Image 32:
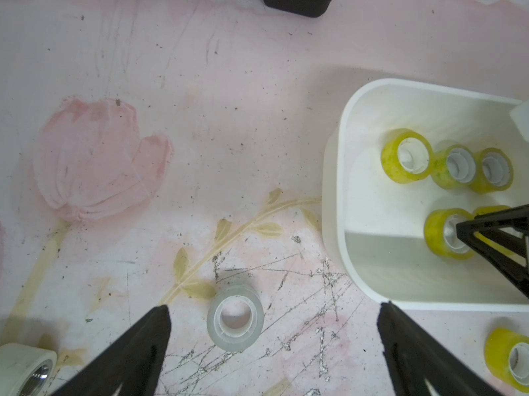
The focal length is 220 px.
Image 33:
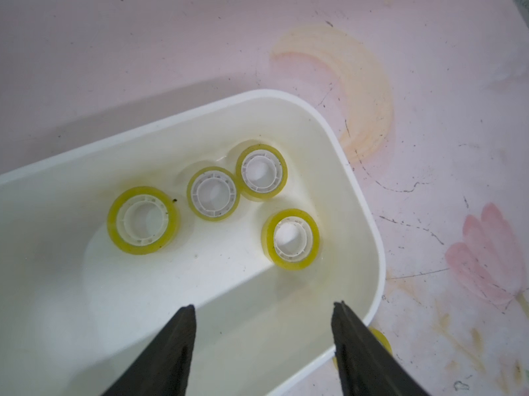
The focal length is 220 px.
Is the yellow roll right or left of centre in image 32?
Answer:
Right.
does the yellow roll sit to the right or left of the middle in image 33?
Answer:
Left.
